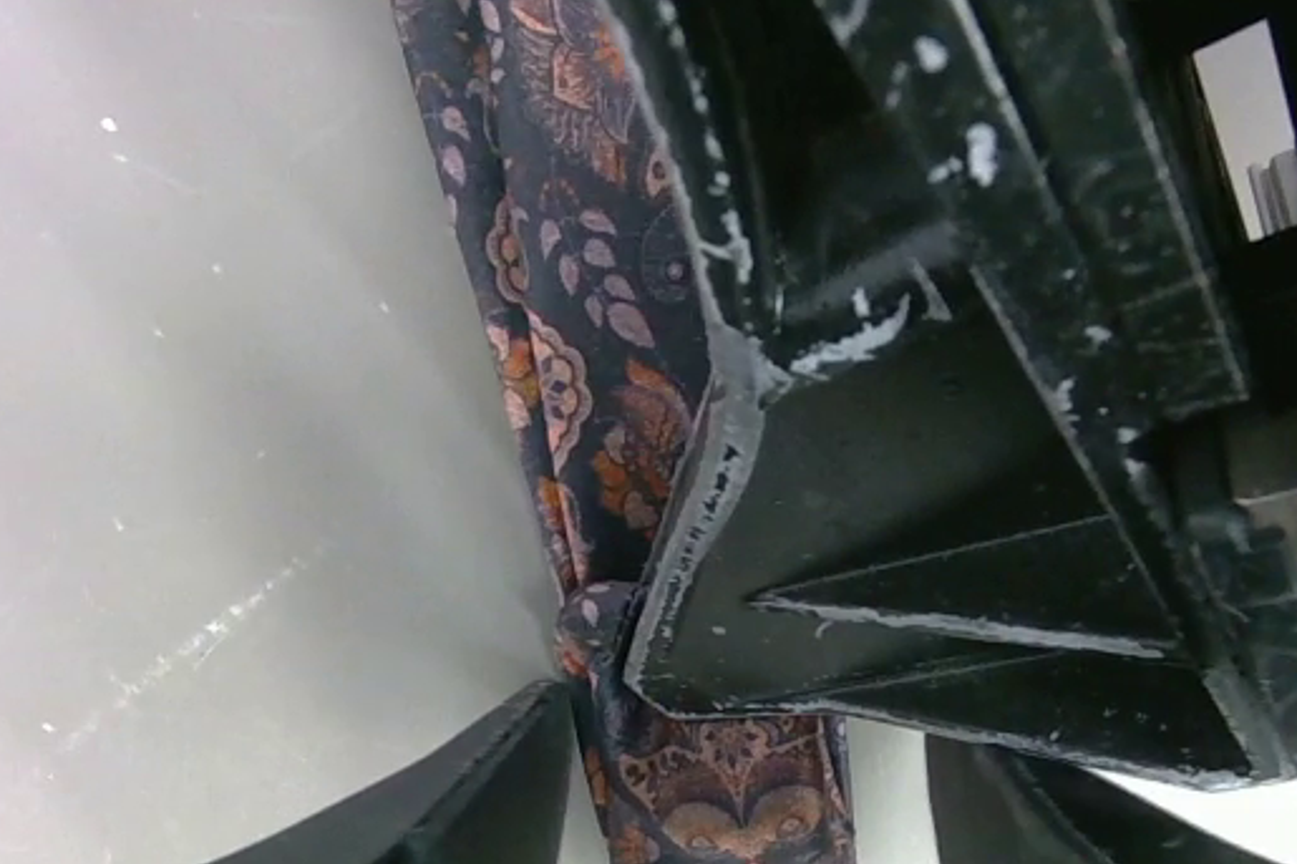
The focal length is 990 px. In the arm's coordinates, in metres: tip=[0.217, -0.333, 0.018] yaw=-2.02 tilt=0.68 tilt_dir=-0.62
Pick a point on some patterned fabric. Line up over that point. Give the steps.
Patterned fabric: at (729, 829)
Going straight down, the gripper lands at: (744, 700)
Error right in the image ≈ -0.003 m
Error up in the image ≈ -0.018 m
Image right, in the arm's axes = (cos(yaw), sin(yaw)) = (cos(-2.02), sin(-2.02)) = (-0.434, -0.901)
Image up, in the arm's axes = (-sin(yaw), cos(yaw)) = (0.901, -0.434)
Move = error right · image right + error up · image up = -0.003 · (-0.434, -0.901) + (-0.018) · (0.901, -0.434) = (-0.015, 0.011) m
New position = tip + move = (0.217, -0.333) + (-0.015, 0.011) = (0.202, -0.322) m
Distance to move = √((-0.015)² + 0.011²) = 0.019 m
Lined up already (within 0.02 m)? 0.019 < 0.02, so yes
